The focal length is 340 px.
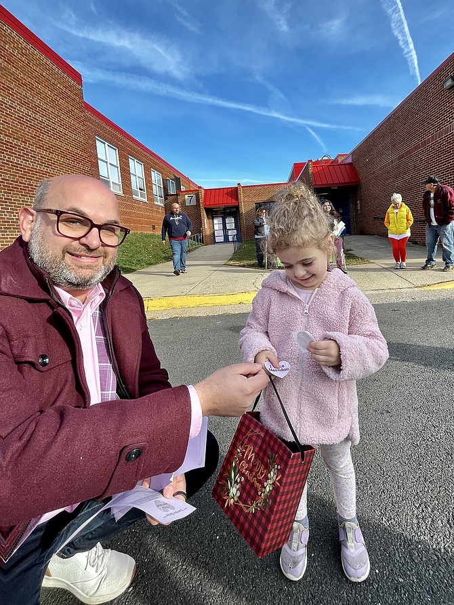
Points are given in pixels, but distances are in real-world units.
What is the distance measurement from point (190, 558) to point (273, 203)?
5.95 ft

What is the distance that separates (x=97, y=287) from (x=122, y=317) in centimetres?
19

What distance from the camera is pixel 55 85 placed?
9930 millimetres

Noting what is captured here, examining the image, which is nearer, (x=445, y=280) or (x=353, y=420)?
(x=353, y=420)

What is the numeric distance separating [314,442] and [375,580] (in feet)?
2.00

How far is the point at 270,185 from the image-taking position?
25.7 meters

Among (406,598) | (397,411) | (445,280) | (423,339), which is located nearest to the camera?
(406,598)

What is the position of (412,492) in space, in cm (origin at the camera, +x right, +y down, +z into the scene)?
(102, 105, 189)

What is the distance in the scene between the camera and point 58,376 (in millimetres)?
1385

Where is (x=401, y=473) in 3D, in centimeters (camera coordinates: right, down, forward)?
(104, 102, 204)

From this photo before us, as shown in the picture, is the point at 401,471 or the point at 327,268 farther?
the point at 401,471

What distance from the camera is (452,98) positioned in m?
10.0

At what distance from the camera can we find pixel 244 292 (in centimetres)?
695

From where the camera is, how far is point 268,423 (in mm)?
1668

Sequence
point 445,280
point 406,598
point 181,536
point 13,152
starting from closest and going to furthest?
point 406,598, point 181,536, point 445,280, point 13,152

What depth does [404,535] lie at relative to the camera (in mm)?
1641

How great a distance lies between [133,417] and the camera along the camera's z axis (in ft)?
3.54

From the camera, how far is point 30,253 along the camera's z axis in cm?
152

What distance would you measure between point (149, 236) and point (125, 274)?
31.3ft

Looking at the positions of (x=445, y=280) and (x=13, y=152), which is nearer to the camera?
(x=445, y=280)

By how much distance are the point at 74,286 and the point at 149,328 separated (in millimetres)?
3927

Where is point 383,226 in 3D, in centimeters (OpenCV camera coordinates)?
(724, -352, 1586)

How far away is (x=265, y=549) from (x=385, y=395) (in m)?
2.04
